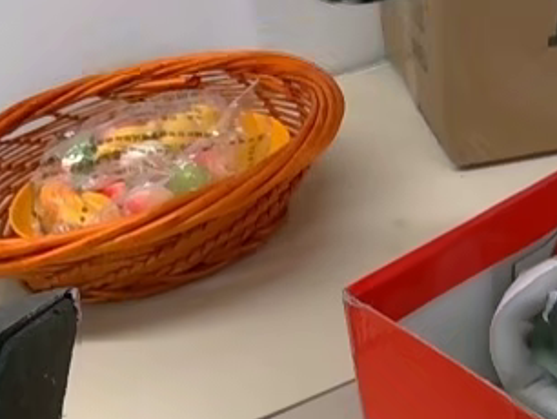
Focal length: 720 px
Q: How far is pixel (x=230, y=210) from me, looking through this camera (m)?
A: approximately 0.353 m
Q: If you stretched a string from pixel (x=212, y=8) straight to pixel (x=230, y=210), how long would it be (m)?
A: approximately 0.315 m
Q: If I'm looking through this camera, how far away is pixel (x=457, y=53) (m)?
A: approximately 0.438 m
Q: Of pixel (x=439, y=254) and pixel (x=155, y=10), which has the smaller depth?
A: pixel (x=439, y=254)
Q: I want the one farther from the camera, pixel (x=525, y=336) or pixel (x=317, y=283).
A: pixel (x=317, y=283)
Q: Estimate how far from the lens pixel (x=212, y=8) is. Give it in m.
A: approximately 0.617 m
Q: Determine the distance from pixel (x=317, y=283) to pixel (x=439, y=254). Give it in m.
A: approximately 0.137 m
